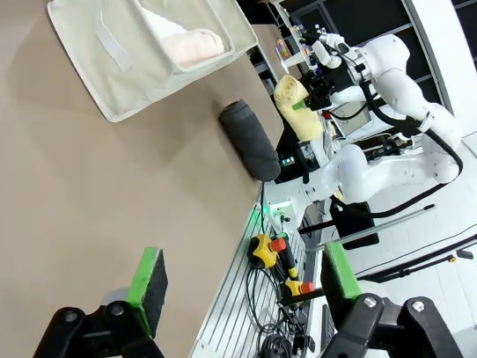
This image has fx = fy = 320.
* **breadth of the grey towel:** 8.0 cm
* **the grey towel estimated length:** 20.9 cm
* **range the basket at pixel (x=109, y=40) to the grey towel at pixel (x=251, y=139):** 42.2 cm
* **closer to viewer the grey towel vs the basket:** the basket
